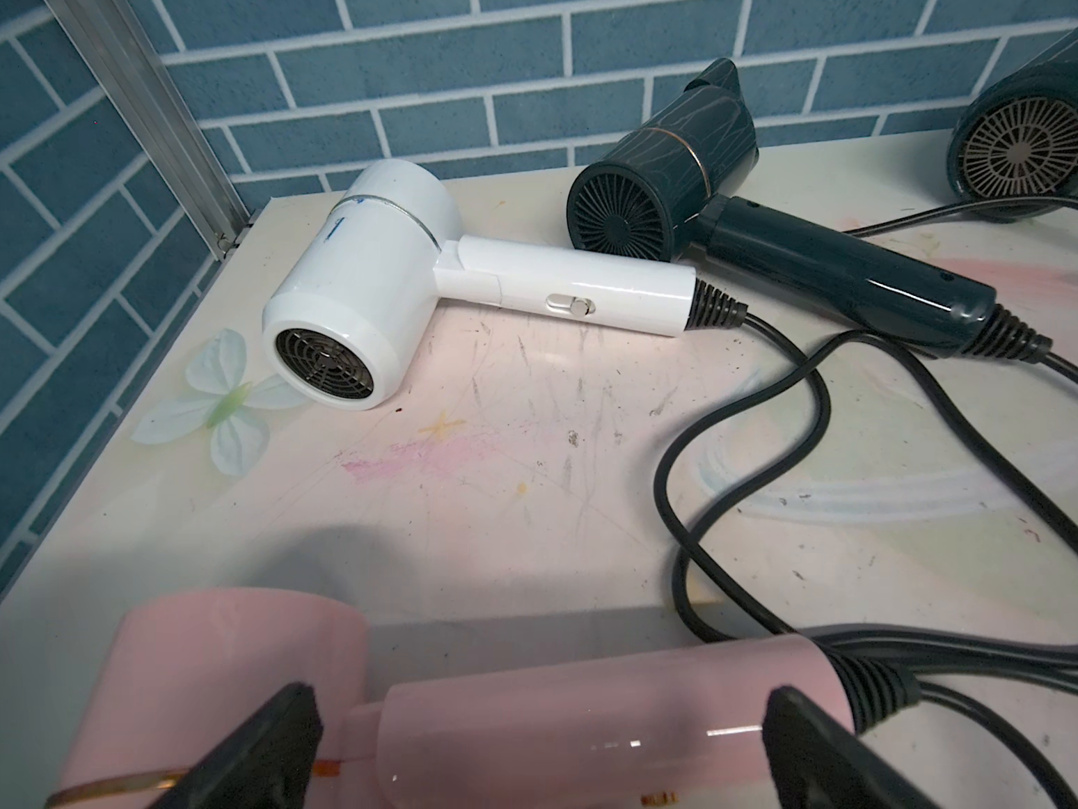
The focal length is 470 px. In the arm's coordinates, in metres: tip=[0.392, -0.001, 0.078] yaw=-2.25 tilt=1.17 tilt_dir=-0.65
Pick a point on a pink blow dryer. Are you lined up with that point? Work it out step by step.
Pink blow dryer: at (235, 647)
Where the gripper would land if it went straight down: (552, 720)
Gap right in the image: about -0.078 m
Gap up in the image: about 0.013 m
Image right, in the arm's axes = (cos(yaw), sin(yaw)) = (cos(-2.25), sin(-2.25)) = (-0.628, -0.778)
Image up, in the arm's axes = (-sin(yaw), cos(yaw)) = (0.778, -0.628)
Move = gap right * image right + gap up * image up = -0.078 * (-0.628, -0.778) + 0.013 * (0.778, -0.628) = (0.059, 0.053) m
Goal = tip + move = (0.392, -0.001) + (0.059, 0.053) = (0.451, 0.052) m
Length of the move = sqrt(0.059^2 + 0.053^2) = 0.079 m
Lined up (within 0.02 m)? 0.079 >= 0.02, so no
